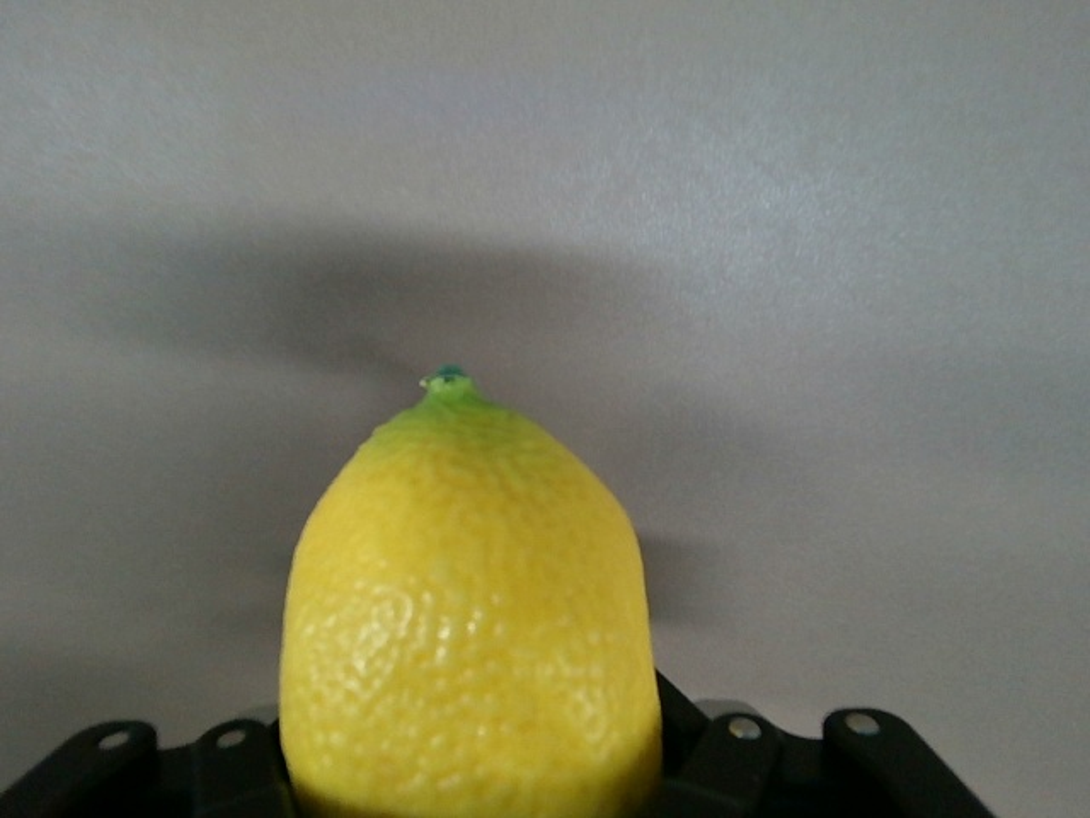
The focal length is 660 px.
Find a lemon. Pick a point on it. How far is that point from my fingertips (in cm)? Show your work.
Where the fingertips would meet: pixel (505, 651), depth ≈ 16.4 cm
Lemon: pixel (467, 668), depth ≈ 8.0 cm
Forward = object depth - fingertip depth = 8.0 - 16.4 = -8.4 cm
Right of the fingertips ≈ 0.1 cm
Down from the fingertips ≈ -2.9 cm
Total distance = √(forward² + right² + down²) = √((-8.4)² + 0.1² + (-2.9)²) = 8.9 cm
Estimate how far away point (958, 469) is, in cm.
18.3
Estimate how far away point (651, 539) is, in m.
0.191
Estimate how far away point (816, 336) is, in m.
0.176
